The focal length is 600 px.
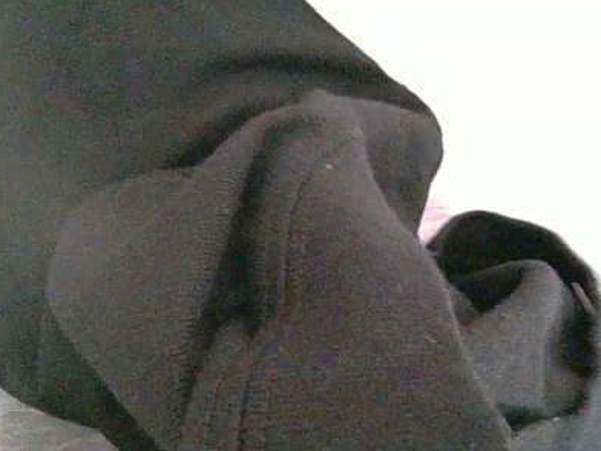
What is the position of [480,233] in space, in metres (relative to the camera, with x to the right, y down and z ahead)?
(0.079, 0.004, 0.266)

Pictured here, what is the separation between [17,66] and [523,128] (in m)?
0.302

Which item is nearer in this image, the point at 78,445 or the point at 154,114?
the point at 78,445

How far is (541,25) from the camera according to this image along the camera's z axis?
0.420 m

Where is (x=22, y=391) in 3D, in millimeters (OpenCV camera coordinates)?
(-116, 70, 245)

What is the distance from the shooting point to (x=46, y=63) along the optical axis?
0.272 metres

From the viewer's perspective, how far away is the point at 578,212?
41.9 centimetres

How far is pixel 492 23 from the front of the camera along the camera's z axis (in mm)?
400

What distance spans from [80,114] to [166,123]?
0.038 m

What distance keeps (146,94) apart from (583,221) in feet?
1.003

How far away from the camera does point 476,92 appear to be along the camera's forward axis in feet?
1.268

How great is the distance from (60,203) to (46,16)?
8.6 centimetres

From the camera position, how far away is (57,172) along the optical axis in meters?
0.259

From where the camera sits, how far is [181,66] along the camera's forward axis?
29.2 centimetres

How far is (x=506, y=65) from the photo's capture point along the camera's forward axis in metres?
0.401

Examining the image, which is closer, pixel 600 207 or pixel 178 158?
pixel 178 158

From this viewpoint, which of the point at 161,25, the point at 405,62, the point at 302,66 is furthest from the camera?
the point at 405,62

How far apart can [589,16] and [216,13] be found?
0.287 metres

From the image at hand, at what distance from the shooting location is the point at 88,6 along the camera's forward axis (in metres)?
0.281

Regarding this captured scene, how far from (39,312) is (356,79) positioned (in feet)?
0.654

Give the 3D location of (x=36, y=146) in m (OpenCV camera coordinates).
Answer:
(-0.113, -0.033, 0.260)

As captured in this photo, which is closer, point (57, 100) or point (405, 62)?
point (57, 100)

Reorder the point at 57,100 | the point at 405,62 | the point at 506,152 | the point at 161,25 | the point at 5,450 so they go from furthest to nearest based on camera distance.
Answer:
the point at 506,152
the point at 405,62
the point at 161,25
the point at 57,100
the point at 5,450
